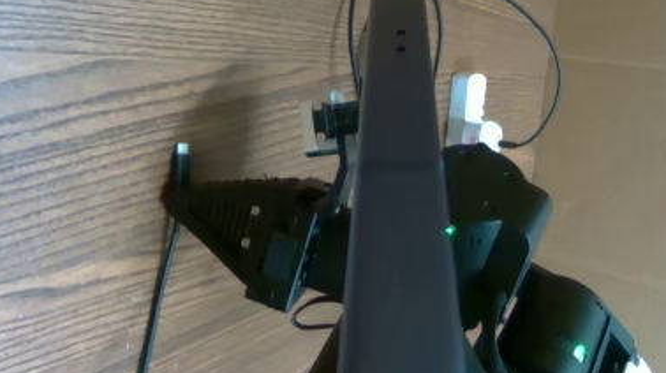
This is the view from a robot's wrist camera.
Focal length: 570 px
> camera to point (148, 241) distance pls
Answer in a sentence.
Its depth is about 394 millimetres.
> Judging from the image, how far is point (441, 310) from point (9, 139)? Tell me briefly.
roughly 299 millimetres
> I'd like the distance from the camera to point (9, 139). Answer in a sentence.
I'd say 311 millimetres.
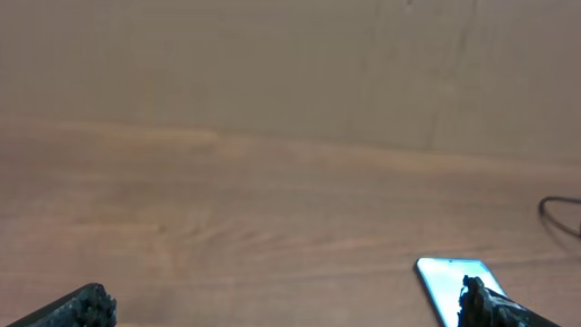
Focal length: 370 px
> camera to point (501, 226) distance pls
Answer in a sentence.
Its depth is about 464 millimetres.
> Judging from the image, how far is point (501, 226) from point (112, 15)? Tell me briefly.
roughly 607 millimetres
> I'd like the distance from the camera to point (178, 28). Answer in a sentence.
I'd say 544 millimetres.
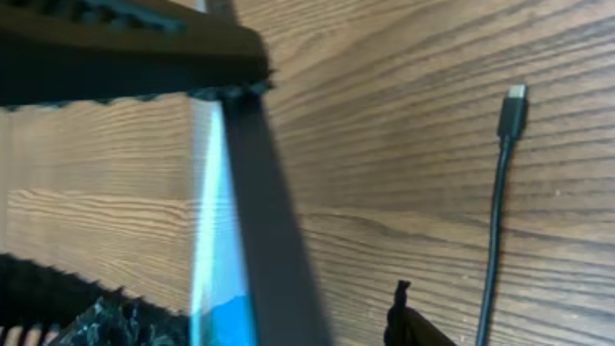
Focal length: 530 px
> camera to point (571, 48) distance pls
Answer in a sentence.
Its depth is about 260 millimetres.
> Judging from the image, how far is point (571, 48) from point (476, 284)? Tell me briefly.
roughly 128 millimetres
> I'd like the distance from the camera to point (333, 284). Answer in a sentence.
I'd say 358 millimetres.
